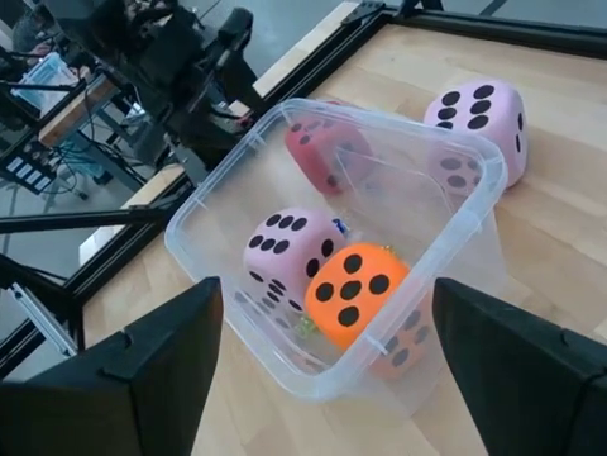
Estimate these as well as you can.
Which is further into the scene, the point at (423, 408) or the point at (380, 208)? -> The point at (380, 208).
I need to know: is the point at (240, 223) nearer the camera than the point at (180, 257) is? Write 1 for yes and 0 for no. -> 0
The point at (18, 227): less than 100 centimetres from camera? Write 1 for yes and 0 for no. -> 1
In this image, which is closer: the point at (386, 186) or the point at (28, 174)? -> The point at (386, 186).
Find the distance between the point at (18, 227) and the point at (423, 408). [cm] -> Approx. 59.8 centimetres.
